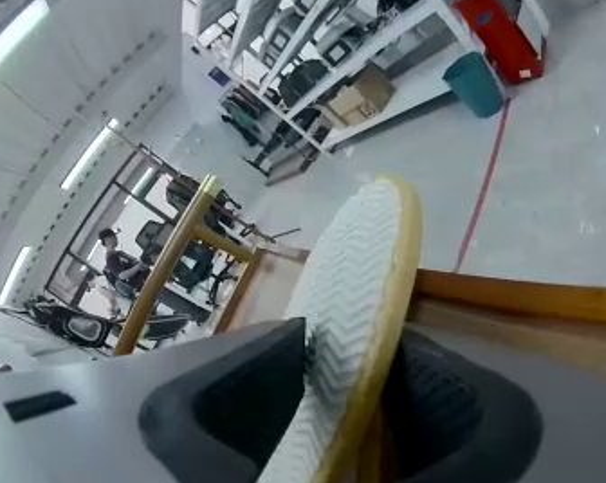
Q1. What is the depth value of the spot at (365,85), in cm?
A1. 168.3 centimeters

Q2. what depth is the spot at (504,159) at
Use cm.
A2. 89.5 centimeters

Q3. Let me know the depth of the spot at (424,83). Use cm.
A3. 145.4 centimeters

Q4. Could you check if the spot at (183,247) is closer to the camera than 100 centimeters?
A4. yes

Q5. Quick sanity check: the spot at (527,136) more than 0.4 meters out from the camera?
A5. yes

